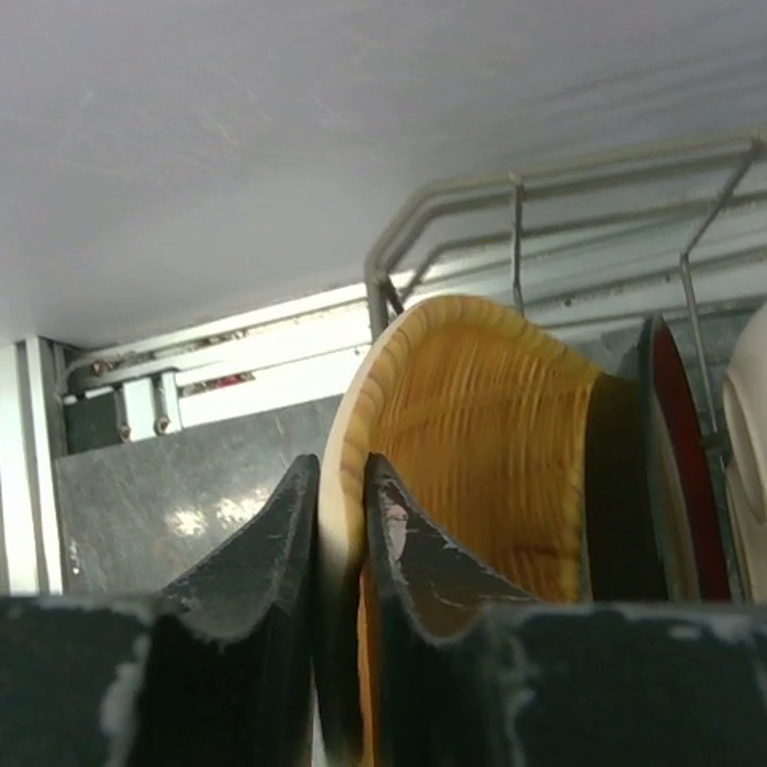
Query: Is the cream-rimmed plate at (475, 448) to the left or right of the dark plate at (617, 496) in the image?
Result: left
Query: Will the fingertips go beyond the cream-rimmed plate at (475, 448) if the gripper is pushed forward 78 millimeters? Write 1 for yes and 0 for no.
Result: 1
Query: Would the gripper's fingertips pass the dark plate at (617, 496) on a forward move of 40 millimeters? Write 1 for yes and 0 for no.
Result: 1
